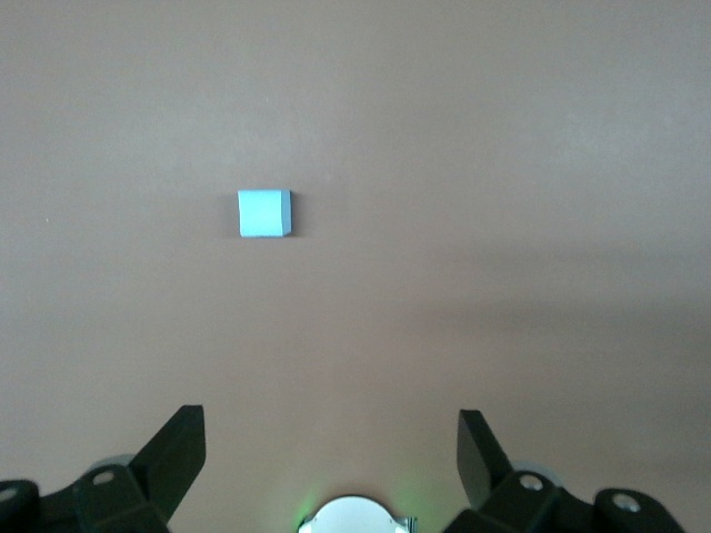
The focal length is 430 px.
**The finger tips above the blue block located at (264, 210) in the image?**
No

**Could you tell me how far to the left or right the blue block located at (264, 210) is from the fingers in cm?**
11.6 cm left

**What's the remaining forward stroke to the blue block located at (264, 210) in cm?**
Approx. 42.0 cm

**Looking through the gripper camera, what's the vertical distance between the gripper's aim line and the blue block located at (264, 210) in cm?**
10.7 cm up

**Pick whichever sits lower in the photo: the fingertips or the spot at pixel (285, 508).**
The spot at pixel (285, 508)

